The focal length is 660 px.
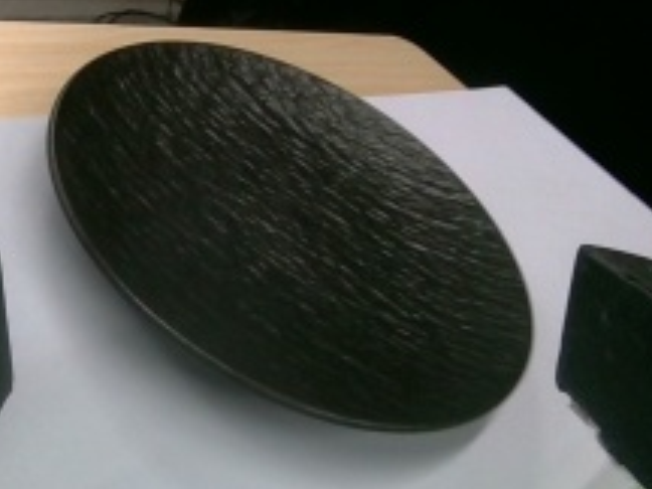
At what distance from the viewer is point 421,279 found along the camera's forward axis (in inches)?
11.31

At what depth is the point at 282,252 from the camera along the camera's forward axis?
0.853ft

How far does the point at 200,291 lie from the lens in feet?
0.703

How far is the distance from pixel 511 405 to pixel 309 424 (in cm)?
10.2

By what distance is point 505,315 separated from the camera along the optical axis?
281 mm

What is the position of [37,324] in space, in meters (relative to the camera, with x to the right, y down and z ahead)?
(-0.087, 0.024, 0.187)

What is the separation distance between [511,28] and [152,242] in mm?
1091

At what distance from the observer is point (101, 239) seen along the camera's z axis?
7.63 inches

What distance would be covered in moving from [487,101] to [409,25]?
0.858 metres

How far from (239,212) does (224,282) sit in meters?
0.044

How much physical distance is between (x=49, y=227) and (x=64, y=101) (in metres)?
0.049

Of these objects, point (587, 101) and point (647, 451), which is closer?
point (647, 451)

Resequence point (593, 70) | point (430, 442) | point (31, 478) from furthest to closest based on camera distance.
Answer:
point (593, 70) > point (430, 442) > point (31, 478)

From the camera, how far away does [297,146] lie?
12.38 inches

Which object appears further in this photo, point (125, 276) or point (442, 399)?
point (442, 399)

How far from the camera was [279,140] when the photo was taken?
1.020 ft

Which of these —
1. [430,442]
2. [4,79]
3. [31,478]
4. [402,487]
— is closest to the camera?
[31,478]

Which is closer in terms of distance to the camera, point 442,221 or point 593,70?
point 442,221

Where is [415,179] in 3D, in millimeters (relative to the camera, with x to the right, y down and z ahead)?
(42, -32, 335)

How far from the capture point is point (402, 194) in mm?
326

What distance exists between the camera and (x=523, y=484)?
0.251m

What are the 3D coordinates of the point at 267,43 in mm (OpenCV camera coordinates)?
(-43, -144, 465)
